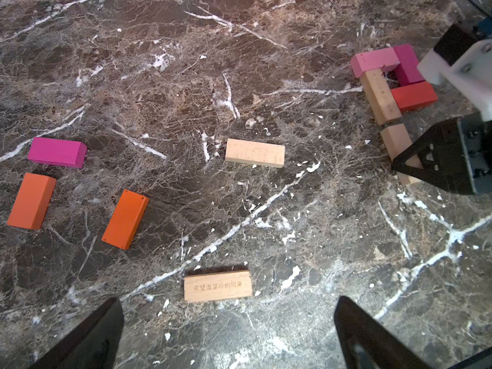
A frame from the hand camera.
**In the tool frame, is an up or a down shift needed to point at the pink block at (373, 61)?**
Up

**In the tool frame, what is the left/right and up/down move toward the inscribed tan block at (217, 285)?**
Left 0.009 meters, down 0.113 meters

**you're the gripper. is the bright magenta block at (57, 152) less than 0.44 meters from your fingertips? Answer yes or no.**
Yes

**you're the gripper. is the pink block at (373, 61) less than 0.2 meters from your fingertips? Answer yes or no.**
No

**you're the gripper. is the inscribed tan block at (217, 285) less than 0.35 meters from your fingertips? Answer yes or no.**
Yes

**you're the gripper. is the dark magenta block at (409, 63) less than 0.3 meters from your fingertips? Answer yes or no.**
No

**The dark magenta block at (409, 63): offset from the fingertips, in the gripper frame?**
Right 0.266 meters, up 0.093 meters, forward 0.294 meters

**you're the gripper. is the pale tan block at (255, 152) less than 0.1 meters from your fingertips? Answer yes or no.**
No

